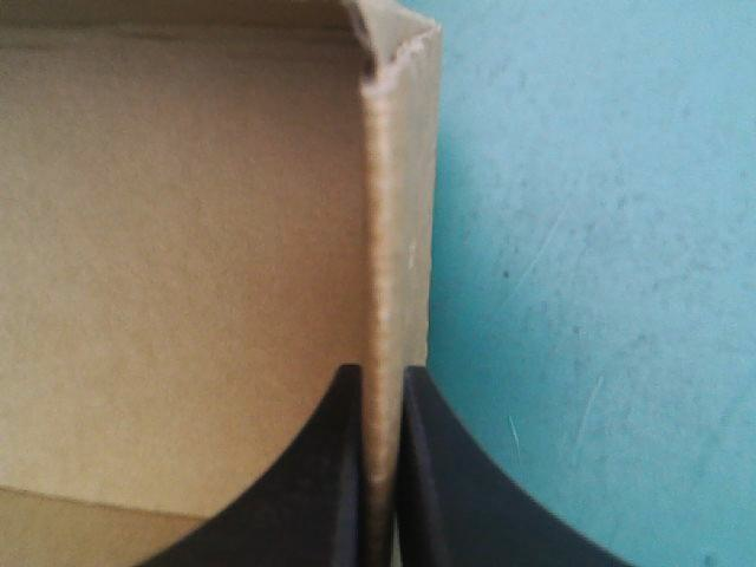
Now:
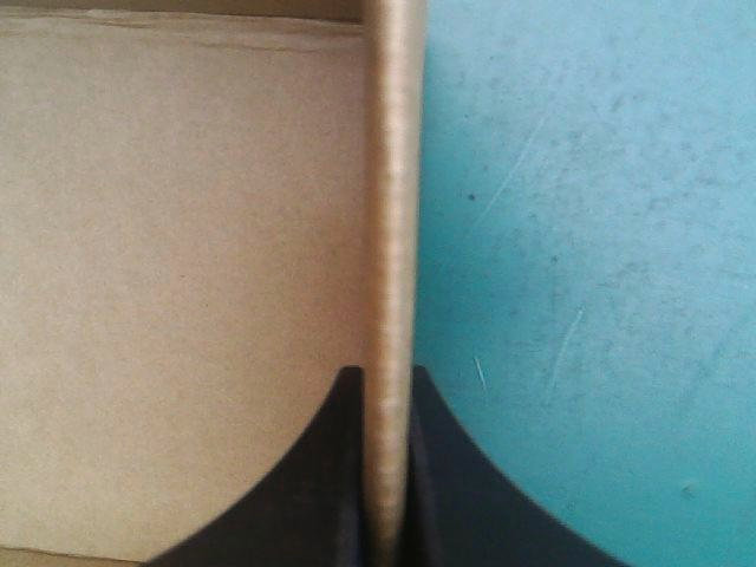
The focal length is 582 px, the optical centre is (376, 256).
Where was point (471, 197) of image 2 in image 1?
[506, 274]
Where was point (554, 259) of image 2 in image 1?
[576, 330]
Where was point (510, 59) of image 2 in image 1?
[535, 166]
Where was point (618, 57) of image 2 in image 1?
[621, 168]
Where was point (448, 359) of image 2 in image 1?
[483, 420]
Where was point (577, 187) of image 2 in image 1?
[592, 268]
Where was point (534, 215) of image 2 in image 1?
[558, 291]
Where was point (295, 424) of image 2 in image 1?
hidden
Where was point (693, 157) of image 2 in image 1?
[688, 247]
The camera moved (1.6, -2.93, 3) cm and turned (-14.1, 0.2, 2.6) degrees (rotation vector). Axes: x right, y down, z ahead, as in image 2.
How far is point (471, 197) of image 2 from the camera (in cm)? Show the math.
Match in image 1: (506, 274)
Lens distortion: small
Corrected for the turn = (506, 274) rotated by (14.1, -0.2, -2.6) degrees = (504, 123)
Shift in y = 123 − 197 = -74 px
Pixels from centre = 123 − 256 = -133 px
Depth = (focal length × move down − pixels from centre × move ahead) ÷ shift = (582 × (-2.93) − (-133) × 3) ÷ (-74) = (-1705.26 − (-399)) ÷ (-74) = -1306.26 ÷ (-74) = 17.7 cm
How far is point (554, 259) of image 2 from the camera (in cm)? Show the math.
Match in image 1: (576, 330)
Lens distortion: small
Corrected for the turn = (576, 330) rotated by (14.1, -0.2, -2.6) degrees = (574, 177)
Shift in y = 177 − 259 = -82 px
Pixels from centre = 177 − 256 = -79 px
Depth = (focal length × move down − pixels from centre × move ahead) ÷ shift = (582 × (-2.93) − (-79) × 3) ÷ (-82) = (-1705.26 − (-237)) ÷ (-82) = -1468.26 ÷ (-82) = 17.9 cm
